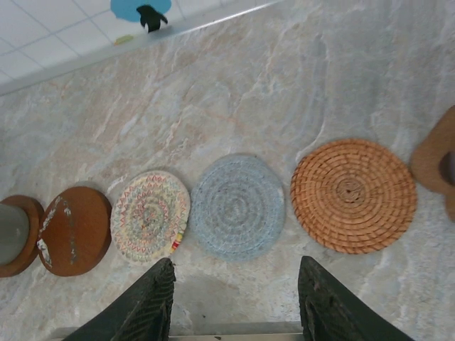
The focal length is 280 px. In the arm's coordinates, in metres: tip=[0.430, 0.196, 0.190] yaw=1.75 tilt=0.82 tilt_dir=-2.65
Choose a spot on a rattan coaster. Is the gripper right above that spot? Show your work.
Rattan coaster: at (353, 194)
Going straight down, the gripper lands at: (297, 265)
Error right in the picture ~ 0.056 m
Error up in the picture ~ 0.061 m
Picture right, in the arm's axes = (cos(yaw), sin(yaw)) = (cos(1.75), sin(1.75)) = (-0.178, 0.984)
Picture up, in the arm's axes = (-sin(yaw), cos(yaw)) = (-0.984, -0.178)
Move = error right * picture right + error up * picture up = 0.056 * (-0.178, 0.984) + 0.061 * (-0.984, -0.178) = (-0.070, 0.044) m
New position = tip + move = (0.430, 0.196) + (-0.070, 0.044) = (0.360, 0.240) m
Length of the move = sqrt((-0.070)**2 + 0.044**2) = 0.083 m
Lined up (within 0.02 m)? 0.083 >= 0.02, so no
